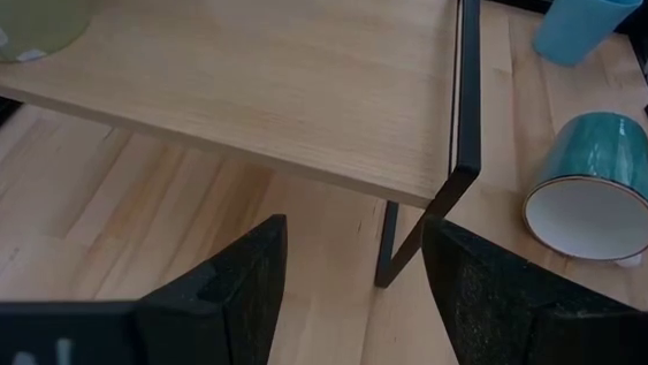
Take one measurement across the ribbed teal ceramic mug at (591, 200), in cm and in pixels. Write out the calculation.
True size ≈ 13.9 cm
Edges: (591, 113), (591, 258)
Apparent size = 258 − 113 = 145 px
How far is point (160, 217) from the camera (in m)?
0.324
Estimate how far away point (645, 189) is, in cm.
28.7
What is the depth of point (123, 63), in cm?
21.9
